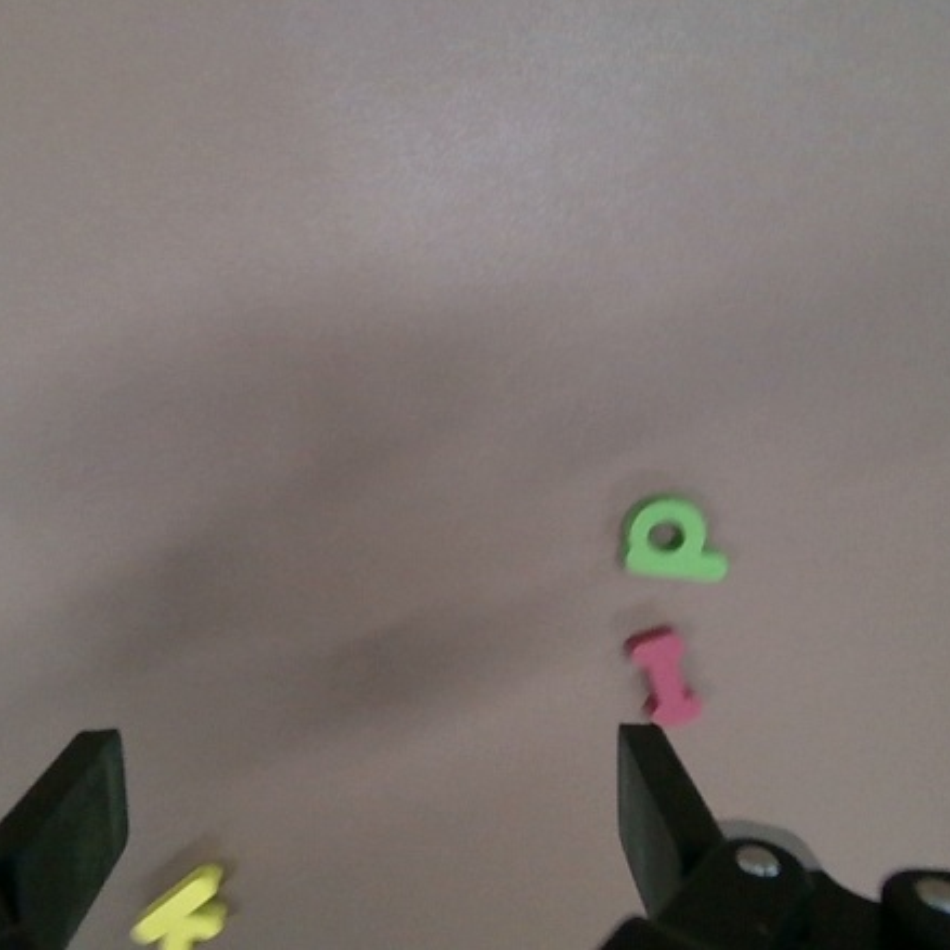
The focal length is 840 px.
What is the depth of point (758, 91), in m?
0.239
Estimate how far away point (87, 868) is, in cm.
13.0
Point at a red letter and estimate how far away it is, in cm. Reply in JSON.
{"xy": [663, 674], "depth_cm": 26.8}
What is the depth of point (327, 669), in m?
0.274
